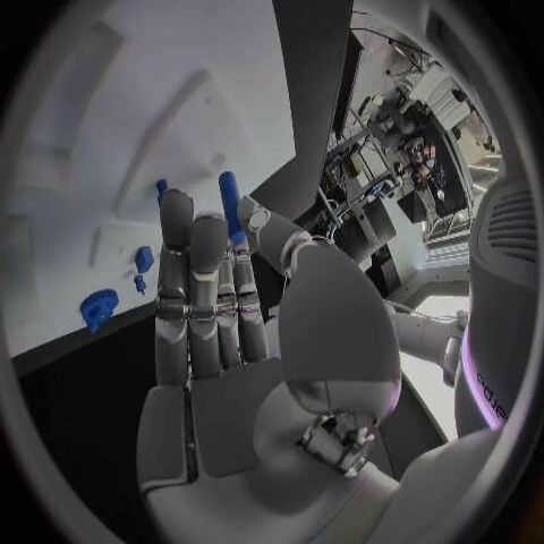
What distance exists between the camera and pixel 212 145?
0.105 metres

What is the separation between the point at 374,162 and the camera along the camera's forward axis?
227.2 cm

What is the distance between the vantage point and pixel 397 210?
241.4 centimetres

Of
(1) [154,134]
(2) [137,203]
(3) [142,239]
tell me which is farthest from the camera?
(3) [142,239]

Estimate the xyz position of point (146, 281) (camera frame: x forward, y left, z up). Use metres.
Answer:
(0.213, 0.208, -0.014)

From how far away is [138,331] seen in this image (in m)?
0.651

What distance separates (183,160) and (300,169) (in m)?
0.218

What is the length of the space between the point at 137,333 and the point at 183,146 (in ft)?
3.059

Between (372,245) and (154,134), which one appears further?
(372,245)

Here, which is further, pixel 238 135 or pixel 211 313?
pixel 238 135

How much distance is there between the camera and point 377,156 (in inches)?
87.23

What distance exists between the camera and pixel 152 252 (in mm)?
163

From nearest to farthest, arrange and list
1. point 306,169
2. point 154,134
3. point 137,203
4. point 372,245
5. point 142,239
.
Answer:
point 154,134
point 137,203
point 142,239
point 306,169
point 372,245

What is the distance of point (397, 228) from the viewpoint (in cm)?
248.3

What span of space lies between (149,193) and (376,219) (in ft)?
4.600

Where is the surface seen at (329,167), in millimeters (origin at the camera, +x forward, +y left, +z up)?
(1045, -491, 663)

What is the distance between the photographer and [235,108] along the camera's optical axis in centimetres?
8.8

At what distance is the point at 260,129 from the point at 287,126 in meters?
0.037

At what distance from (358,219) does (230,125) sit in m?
1.291

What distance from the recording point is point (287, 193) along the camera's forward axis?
31.7 cm

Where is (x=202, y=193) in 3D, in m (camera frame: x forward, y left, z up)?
(0.148, 0.070, 0.068)

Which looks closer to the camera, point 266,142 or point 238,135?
point 238,135

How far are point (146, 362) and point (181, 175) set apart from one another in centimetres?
89.9
